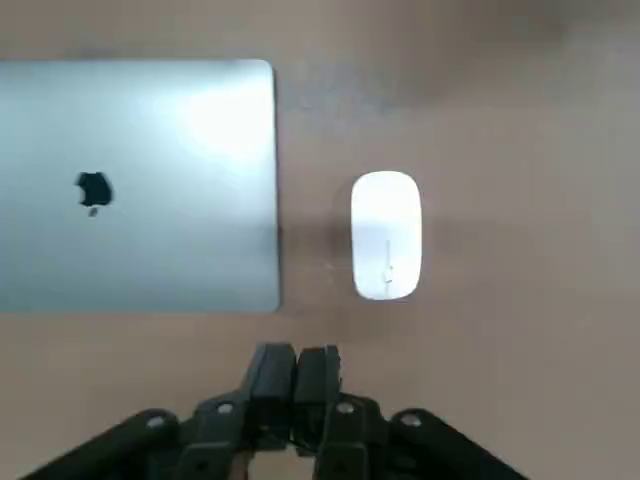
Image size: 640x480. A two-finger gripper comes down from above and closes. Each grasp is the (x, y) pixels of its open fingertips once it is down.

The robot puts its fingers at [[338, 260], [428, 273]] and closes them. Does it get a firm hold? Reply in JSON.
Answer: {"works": true}

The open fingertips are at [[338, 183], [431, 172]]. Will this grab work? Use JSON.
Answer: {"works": false, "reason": "slips"}

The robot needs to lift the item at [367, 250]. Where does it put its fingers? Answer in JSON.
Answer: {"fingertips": [[338, 237], [429, 235]]}

